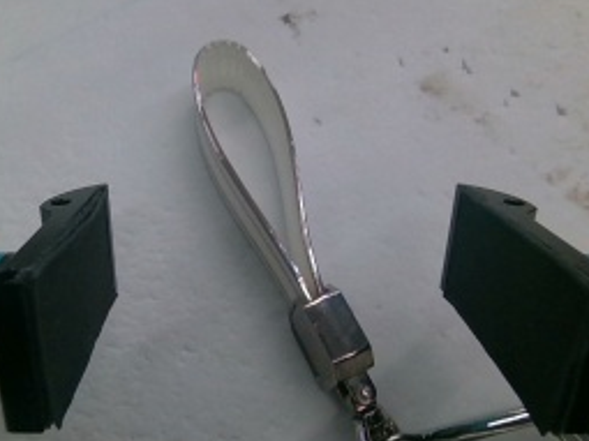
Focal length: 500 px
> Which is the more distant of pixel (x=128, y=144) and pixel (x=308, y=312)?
pixel (x=128, y=144)
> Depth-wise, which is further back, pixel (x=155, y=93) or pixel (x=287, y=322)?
pixel (x=155, y=93)
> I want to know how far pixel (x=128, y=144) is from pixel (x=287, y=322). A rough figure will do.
6 cm
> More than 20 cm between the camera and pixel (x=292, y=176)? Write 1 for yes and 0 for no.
0
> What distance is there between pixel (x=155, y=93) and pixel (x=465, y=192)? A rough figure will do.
9 cm
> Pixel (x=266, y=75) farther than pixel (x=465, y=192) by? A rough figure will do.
5 cm
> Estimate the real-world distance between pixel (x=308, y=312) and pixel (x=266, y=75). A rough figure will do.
8 cm
